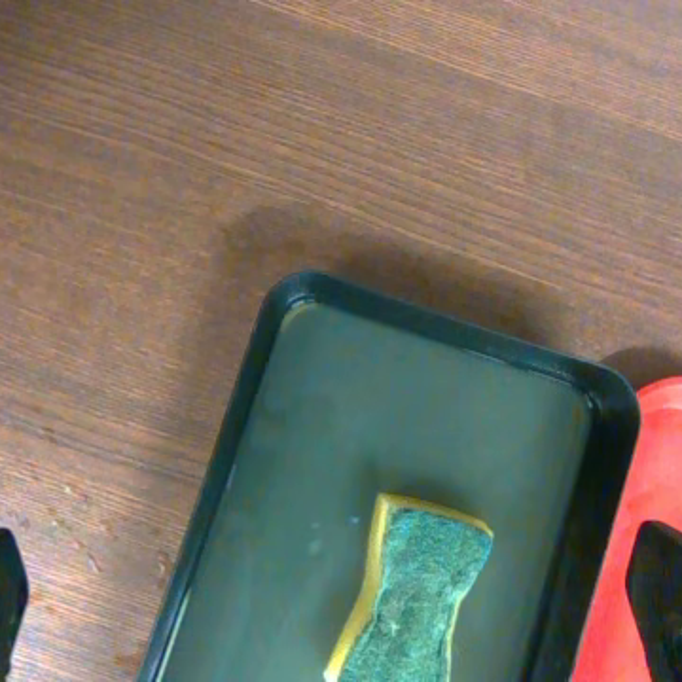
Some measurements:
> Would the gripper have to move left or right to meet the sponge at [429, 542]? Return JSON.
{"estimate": "right"}
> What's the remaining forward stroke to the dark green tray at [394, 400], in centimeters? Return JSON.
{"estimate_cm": 20.8}
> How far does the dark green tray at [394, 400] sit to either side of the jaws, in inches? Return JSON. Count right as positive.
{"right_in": 1.3}
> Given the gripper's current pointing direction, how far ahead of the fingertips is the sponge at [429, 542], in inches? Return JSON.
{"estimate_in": 5.9}
